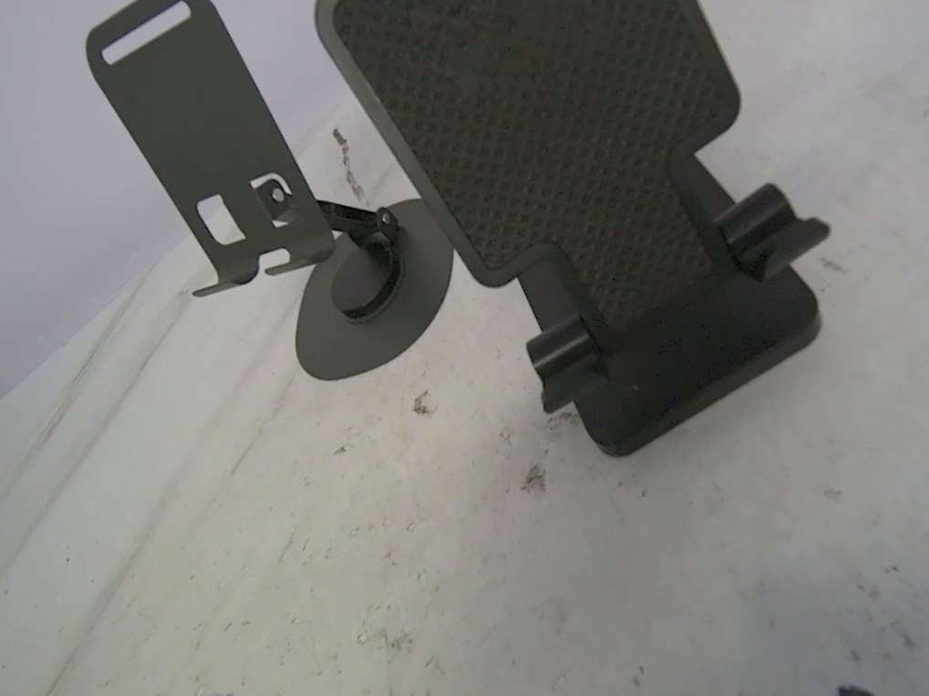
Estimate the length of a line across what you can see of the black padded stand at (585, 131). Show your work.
Real size ≈ 6.8 cm
Edges: (439, 220), (719, 51)
Size in pixels = √((719 - 439)² + (220 - 51)²) = 327 px
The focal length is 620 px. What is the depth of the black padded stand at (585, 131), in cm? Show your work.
Depth = focal length × real size / size in pixels = 620 × 6.8 / 327 = 12.9 cm
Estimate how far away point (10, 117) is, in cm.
33.5
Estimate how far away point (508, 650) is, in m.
0.17
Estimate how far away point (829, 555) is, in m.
0.14
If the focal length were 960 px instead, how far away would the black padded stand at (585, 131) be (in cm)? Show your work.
Depth = focal length × real size / size in pixels = 960 × 6.8 / 327 = 20.0 cm
